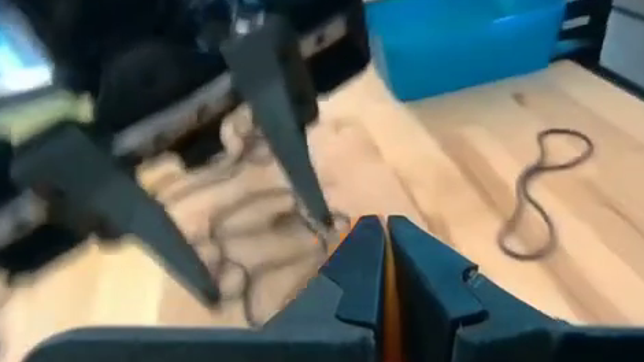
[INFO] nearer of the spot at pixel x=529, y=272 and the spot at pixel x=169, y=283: the spot at pixel x=529, y=272
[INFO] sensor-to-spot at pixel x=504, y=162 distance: 344 mm
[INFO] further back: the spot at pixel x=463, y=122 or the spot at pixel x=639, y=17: the spot at pixel x=639, y=17
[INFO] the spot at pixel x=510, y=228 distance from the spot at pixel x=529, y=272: 38 mm
